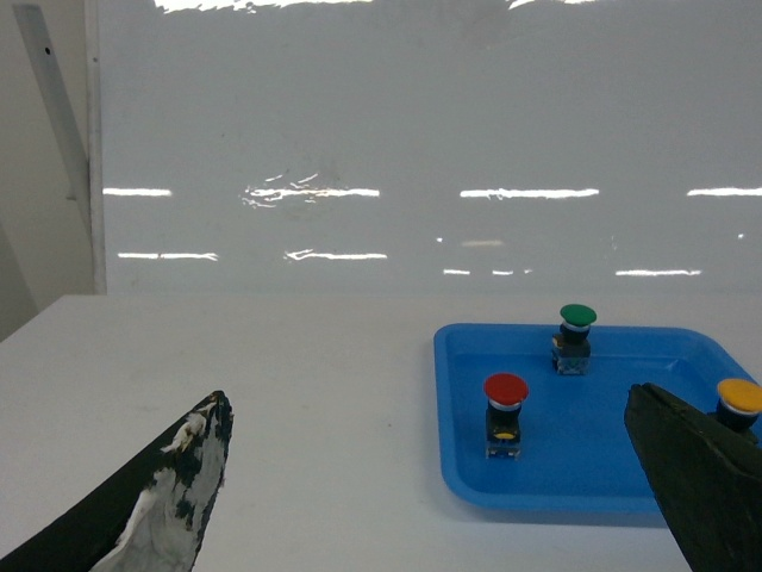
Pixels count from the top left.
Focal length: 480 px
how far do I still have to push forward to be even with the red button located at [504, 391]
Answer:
9.4 in
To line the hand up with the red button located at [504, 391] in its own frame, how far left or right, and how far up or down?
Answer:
Right by 3.5 in and down by 8.1 in
